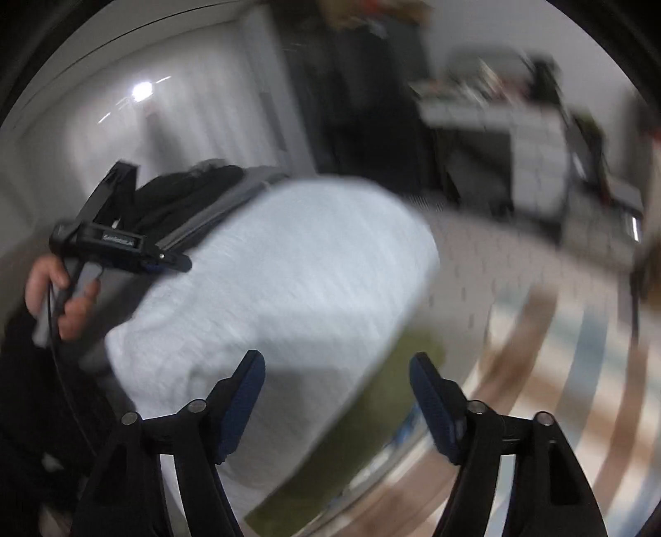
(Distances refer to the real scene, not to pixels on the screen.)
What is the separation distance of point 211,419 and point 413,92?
1.66 meters

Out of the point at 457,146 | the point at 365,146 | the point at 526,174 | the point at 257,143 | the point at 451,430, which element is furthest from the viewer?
the point at 257,143

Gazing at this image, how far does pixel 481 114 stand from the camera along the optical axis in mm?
919

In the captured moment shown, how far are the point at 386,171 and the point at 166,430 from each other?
5.946 ft

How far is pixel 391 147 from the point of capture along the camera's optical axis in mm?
1454

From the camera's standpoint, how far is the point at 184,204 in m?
1.07

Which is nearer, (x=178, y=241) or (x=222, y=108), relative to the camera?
(x=178, y=241)

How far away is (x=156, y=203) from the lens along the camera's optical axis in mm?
1046

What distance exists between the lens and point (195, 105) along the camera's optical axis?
1540 mm

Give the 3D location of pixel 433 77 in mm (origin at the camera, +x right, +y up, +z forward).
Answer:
(658, 1387, 1172)

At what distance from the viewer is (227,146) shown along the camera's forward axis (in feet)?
6.26

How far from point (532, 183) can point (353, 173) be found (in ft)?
4.30

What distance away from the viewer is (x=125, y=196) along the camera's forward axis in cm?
16.6

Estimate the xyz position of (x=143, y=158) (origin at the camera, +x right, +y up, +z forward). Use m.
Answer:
(-1.588, 1.062, 1.468)

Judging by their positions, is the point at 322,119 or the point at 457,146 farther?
the point at 322,119

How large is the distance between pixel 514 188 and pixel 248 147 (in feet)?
7.12

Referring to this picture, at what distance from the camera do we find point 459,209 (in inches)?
55.52
